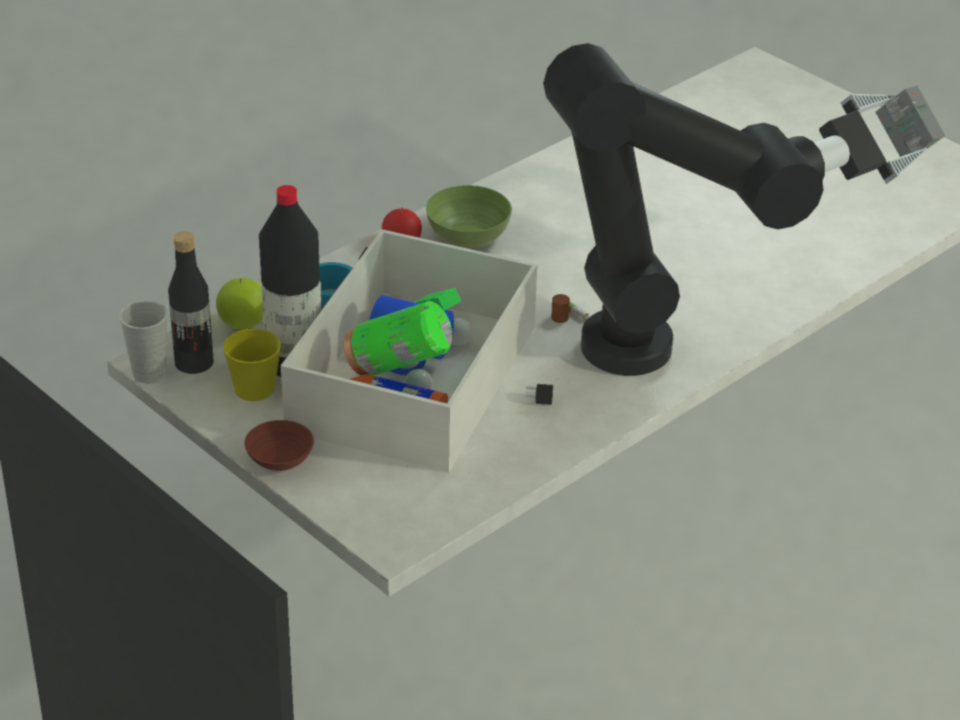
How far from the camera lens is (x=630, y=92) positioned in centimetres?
277.5

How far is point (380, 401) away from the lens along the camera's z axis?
286.2cm

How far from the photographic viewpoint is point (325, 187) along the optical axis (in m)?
4.939

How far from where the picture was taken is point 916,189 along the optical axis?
352.6 cm

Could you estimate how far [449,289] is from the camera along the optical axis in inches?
120.65

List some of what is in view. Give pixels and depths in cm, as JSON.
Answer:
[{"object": "jar", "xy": [398, 339], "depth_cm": 291.1}, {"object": "bottle", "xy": [189, 310], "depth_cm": 299.3}]

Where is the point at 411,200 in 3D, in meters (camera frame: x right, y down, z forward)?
(-0.167, -0.389, 4.900)

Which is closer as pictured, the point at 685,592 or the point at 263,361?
the point at 263,361

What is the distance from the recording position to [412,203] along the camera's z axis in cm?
489.0

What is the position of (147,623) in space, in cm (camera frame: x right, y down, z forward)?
(-47.6, 37.7, 287.6)

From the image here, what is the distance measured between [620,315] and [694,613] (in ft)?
3.171

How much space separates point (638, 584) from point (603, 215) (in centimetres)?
112.7

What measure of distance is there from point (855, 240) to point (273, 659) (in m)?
1.332

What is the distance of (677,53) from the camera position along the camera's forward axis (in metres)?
5.516

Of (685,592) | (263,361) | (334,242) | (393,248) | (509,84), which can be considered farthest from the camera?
(509,84)

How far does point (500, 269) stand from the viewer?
3130 mm

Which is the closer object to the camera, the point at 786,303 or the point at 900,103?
the point at 900,103

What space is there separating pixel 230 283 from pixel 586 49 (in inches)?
27.27
